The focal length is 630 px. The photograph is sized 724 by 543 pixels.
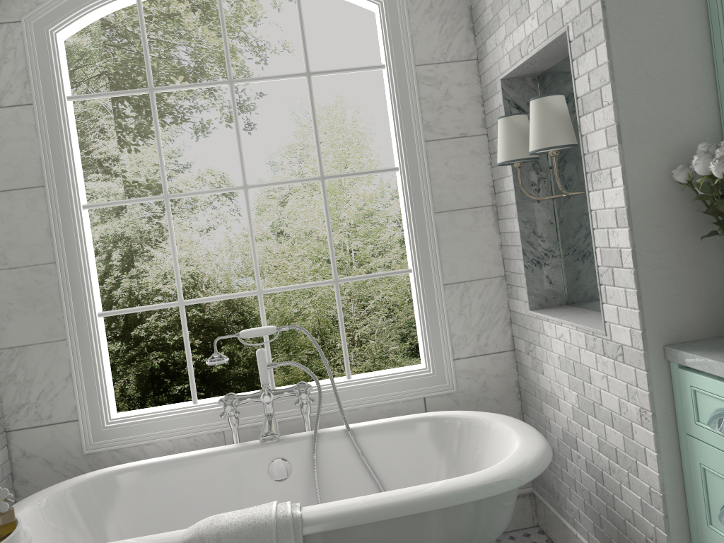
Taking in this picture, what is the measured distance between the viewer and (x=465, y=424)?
2.79 metres

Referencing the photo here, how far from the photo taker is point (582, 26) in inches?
83.7

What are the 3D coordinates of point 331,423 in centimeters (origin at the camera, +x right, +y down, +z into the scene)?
(-15, 88, 311)

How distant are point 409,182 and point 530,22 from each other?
96 centimetres

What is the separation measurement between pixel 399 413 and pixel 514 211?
115 centimetres

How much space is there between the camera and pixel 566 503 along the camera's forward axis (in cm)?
282

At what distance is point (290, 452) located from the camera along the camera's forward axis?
9.18 feet

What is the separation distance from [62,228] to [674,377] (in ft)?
8.64

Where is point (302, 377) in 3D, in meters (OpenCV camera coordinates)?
(-0.78, 1.73, 8.17)

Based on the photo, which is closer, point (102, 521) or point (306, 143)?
point (102, 521)

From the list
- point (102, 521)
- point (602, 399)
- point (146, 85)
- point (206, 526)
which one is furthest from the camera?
point (146, 85)

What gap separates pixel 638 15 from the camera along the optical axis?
6.59 feet

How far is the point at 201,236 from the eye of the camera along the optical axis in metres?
8.01

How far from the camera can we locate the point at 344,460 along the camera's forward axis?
2.81m

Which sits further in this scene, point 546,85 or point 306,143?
point 306,143

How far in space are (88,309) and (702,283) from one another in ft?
8.46

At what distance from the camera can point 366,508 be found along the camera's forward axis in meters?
2.02

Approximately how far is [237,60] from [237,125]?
5377 mm

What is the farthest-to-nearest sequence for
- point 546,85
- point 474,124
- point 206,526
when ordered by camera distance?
point 474,124
point 546,85
point 206,526

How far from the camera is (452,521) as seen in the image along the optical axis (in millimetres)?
2130

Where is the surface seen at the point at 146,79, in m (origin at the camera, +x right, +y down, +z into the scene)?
(-2.73, -2.09, 7.91)

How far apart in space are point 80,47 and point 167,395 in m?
4.51

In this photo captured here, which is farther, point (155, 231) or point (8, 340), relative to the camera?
point (155, 231)
